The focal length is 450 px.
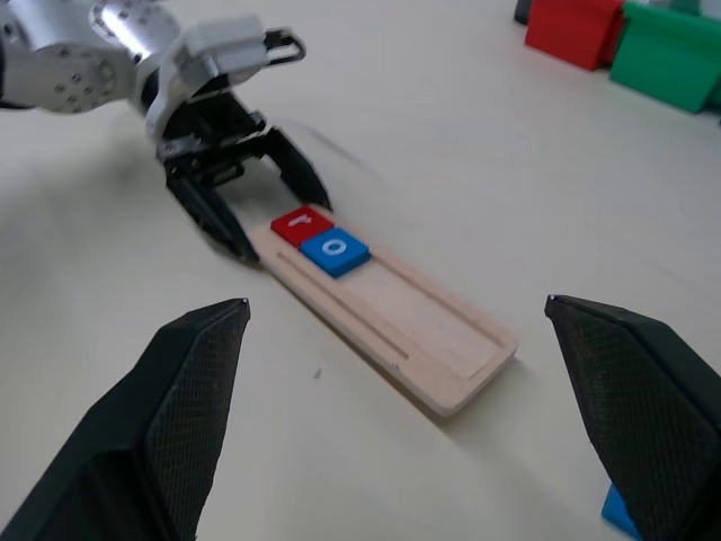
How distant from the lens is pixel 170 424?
0.206ft

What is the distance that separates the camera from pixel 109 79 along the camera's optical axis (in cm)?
29.4

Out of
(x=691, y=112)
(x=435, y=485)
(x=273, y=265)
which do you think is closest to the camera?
(x=435, y=485)

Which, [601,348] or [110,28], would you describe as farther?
[110,28]

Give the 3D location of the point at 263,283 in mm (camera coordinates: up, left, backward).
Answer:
(-8, 54, -262)

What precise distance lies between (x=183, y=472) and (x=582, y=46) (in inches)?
24.86

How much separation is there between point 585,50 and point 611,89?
66 mm

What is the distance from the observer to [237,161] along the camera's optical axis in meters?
0.316

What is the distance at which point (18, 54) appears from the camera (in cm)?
25.9

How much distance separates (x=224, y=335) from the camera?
0.287ft

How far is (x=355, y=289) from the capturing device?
0.846 ft

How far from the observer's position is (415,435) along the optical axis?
0.201 metres

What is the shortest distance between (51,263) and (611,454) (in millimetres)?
306

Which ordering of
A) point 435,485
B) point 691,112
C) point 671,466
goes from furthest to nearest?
1. point 691,112
2. point 435,485
3. point 671,466

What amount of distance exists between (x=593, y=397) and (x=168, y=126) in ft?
0.957

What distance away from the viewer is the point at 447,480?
0.620 ft

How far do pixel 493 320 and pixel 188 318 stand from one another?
7.30 inches

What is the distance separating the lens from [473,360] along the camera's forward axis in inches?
8.76

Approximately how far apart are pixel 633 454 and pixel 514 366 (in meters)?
0.158

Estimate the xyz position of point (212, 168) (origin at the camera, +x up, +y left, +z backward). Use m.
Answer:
(0.069, 0.096, -0.301)

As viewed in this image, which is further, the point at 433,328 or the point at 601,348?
the point at 433,328

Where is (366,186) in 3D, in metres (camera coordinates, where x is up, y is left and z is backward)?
(0.063, -0.009, -0.337)

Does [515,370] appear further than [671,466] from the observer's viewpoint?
Yes
